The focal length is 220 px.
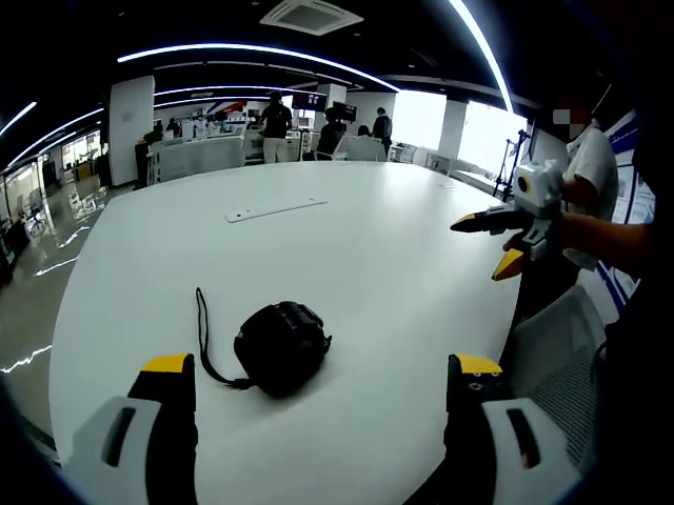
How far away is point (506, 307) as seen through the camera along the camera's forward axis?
327 millimetres

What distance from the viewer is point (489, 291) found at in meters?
0.366

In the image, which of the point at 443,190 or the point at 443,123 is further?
the point at 443,123

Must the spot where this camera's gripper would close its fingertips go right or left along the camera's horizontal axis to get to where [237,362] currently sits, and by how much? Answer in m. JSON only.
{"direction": "left", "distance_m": 0.108}

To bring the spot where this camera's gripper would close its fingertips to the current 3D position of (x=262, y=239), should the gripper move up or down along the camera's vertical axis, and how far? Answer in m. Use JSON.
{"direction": "up", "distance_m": 0.089}

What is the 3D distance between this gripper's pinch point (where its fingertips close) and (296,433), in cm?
12.2

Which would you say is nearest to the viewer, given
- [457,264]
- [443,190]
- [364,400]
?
[364,400]

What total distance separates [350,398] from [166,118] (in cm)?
729.3

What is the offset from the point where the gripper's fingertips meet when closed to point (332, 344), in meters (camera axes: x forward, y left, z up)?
(0.137, 0.002, -0.050)

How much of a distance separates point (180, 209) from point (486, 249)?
0.886 meters

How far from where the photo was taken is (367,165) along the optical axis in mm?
1328

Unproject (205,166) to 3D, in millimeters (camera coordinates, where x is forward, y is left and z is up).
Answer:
(903, 611, 431)

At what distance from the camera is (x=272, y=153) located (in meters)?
2.798

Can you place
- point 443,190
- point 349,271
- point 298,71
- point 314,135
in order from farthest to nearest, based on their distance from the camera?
1. point 298,71
2. point 314,135
3. point 443,190
4. point 349,271

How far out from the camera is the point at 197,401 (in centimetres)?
15.9

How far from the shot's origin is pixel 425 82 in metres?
4.259

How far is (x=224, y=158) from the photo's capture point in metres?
0.947

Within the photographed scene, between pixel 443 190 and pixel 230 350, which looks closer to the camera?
pixel 230 350

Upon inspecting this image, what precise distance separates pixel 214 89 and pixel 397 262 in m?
7.016

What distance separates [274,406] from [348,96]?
820.3cm

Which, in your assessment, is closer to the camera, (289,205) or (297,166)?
(289,205)

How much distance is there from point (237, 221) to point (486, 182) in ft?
11.543

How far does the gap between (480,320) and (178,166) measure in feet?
4.065

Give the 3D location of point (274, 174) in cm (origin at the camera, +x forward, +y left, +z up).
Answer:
(89.6, 24.4, 34.8)

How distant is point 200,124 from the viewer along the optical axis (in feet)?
12.613

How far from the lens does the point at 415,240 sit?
0.510 meters

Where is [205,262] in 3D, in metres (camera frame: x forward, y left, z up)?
(0.348, 0.220, -0.014)
